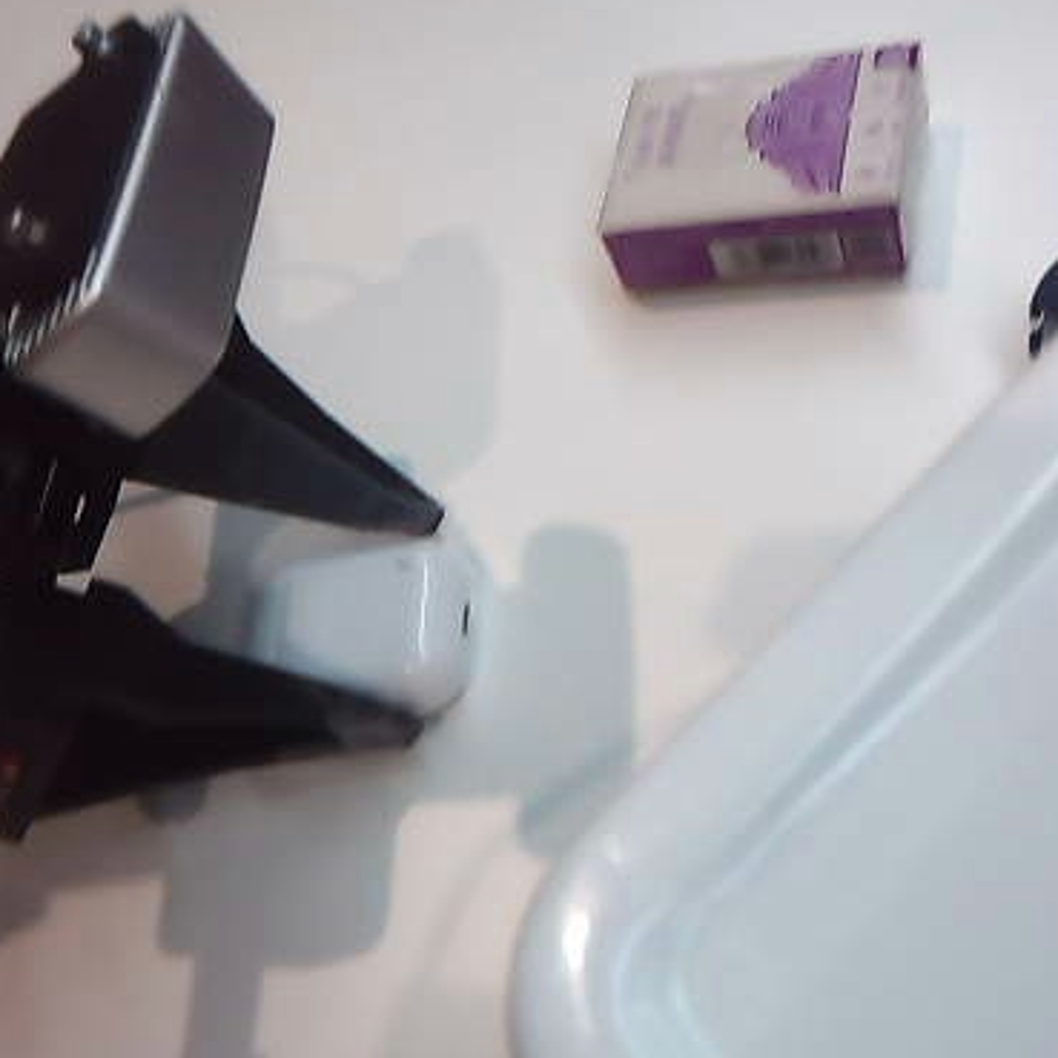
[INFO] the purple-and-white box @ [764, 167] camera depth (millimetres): 315
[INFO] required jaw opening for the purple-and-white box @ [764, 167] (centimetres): 8
